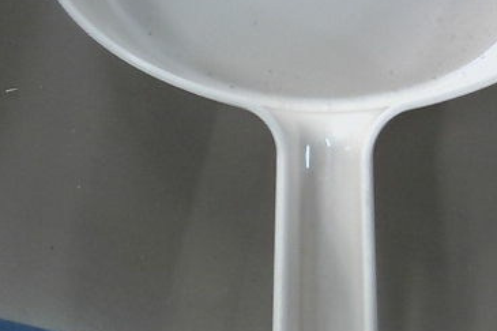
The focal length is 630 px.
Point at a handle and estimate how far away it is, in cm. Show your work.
Location: (326, 236)
Opposite edges: (274, 323), (375, 323)
Size in the image = 375 - 274 = 101 px
Physical size ≈ 2.7 cm
Depth = focal length · physical size / size in the image = 630 · 2.7 / 101 = 16.8 cm
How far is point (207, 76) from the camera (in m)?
0.25
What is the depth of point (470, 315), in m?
0.25
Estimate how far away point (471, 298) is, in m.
0.25
